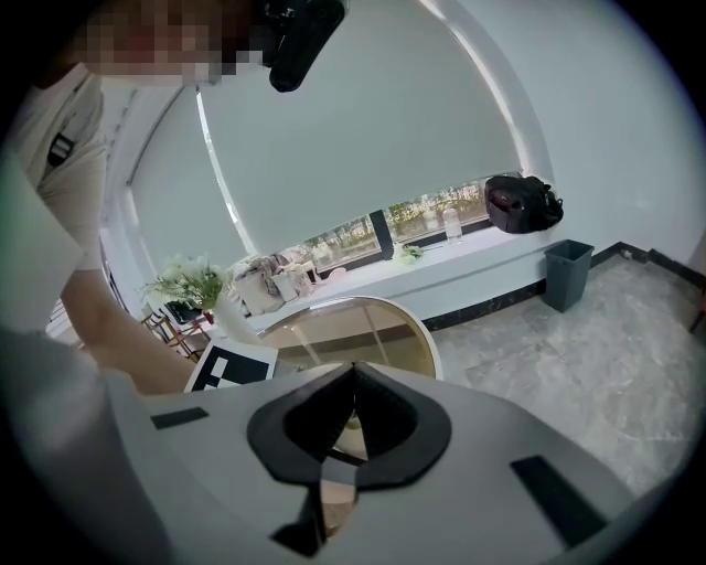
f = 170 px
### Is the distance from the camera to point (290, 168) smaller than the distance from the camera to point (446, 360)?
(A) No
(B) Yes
A

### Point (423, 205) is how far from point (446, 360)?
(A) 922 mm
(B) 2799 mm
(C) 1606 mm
A

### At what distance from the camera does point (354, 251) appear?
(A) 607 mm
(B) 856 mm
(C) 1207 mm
C

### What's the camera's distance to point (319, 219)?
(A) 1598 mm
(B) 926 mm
B

